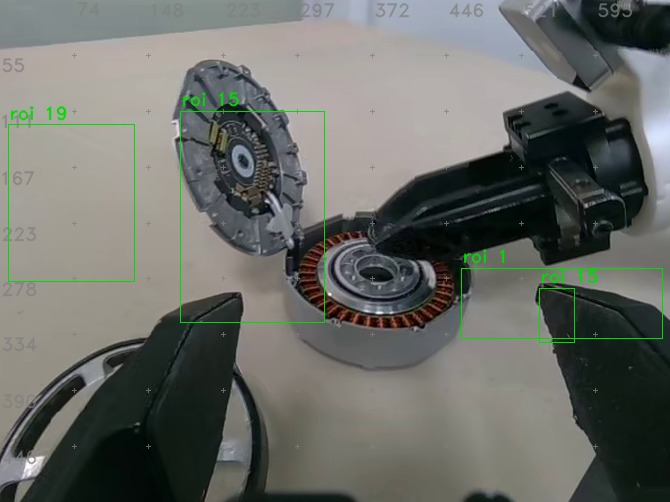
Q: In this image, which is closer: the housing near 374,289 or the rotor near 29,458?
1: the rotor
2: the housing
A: 1: the rotor
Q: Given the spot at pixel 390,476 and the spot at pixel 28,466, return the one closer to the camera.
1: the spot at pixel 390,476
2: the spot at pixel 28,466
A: 2: the spot at pixel 28,466
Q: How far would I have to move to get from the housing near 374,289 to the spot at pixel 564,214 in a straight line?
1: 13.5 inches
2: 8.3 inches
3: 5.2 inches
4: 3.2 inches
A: 4: 3.2 inches
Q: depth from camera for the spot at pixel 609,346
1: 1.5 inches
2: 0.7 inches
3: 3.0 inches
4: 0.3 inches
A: 3: 3.0 inches
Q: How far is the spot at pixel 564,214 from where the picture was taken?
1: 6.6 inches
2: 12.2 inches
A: 1: 6.6 inches
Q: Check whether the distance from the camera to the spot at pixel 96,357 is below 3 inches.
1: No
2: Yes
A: 1: No
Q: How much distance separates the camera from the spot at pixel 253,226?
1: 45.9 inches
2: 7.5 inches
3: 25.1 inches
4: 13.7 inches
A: 2: 7.5 inches
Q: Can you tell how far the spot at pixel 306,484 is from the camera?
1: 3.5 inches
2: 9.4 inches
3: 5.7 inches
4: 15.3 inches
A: 3: 5.7 inches
